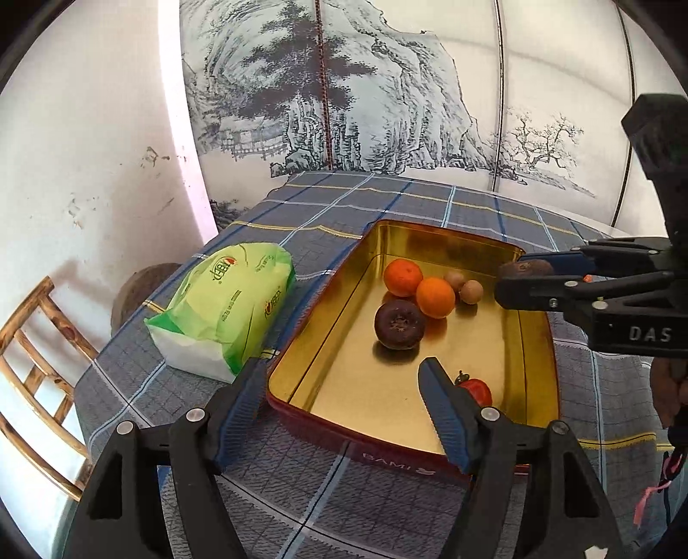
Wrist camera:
- Quick one: depth of the dark brown fruit @ (400, 321)?
- Close to 20.3 cm.
- Wider than 10 cm? I mean the dark brown fruit @ (400, 321). Return a boolean.
- false
